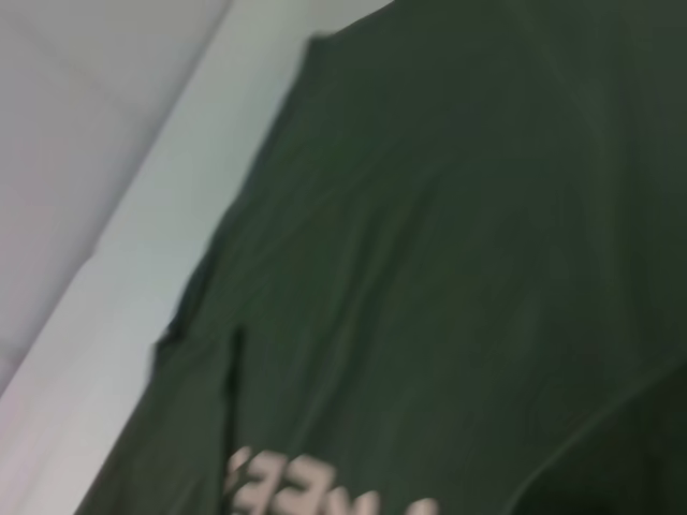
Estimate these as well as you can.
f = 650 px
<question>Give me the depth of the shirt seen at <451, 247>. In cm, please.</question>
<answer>Somewhere near 41.0cm.</answer>
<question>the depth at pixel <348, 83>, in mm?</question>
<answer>Close to 648mm.</answer>
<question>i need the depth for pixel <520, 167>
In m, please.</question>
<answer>Its depth is about 0.413m.</answer>
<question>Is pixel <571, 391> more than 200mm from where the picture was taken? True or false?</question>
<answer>true</answer>
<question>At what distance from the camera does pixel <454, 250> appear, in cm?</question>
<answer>Around 40.7cm.</answer>
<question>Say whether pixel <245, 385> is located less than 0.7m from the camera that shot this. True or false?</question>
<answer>true</answer>
